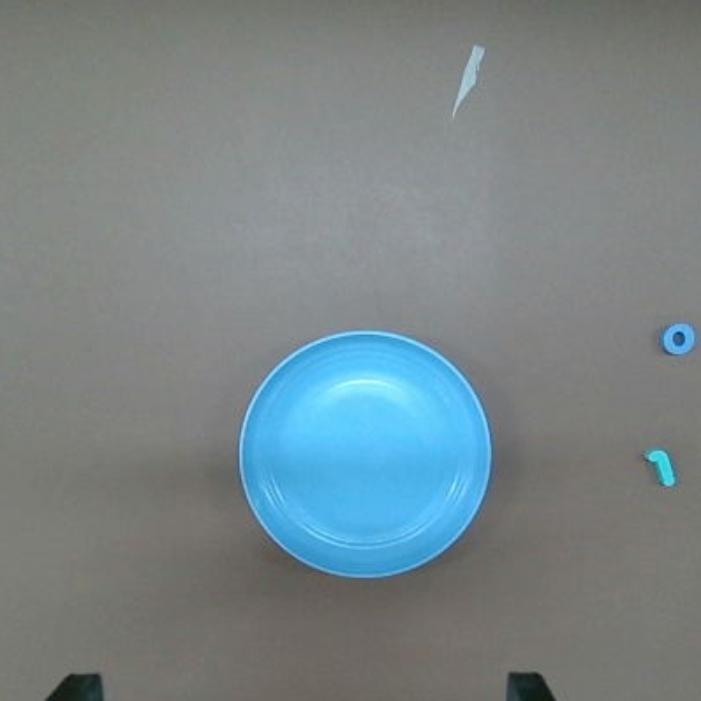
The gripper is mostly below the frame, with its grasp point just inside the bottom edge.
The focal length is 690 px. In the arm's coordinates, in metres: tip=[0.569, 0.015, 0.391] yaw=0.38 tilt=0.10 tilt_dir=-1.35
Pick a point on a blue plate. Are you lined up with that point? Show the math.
Blue plate: at (367, 432)
Where the gripper would land: (345, 419)
Gap right in the image ≈ 0.017 m
Gap up in the image ≈ -0.011 m
Image right, in the arm's axes = (cos(yaw), sin(yaw)) = (cos(0.38), sin(0.38)) = (0.929, 0.371)
Image up, in the arm's axes = (-sin(yaw), cos(yaw)) = (-0.371, 0.929)
Move = gap right · image right + gap up · image up = 0.017 · (0.929, 0.371) + (-0.011) · (-0.371, 0.929) = (0.020, -0.004) m
Goal = tip + move = (0.569, 0.015) + (0.020, -0.004) = (0.589, 0.011) m
Distance to move = √(0.020² + (-0.004)²) = 0.02040 m
Lined up (within 0.02 m)? 0.02040 ≥ 0.02, so no
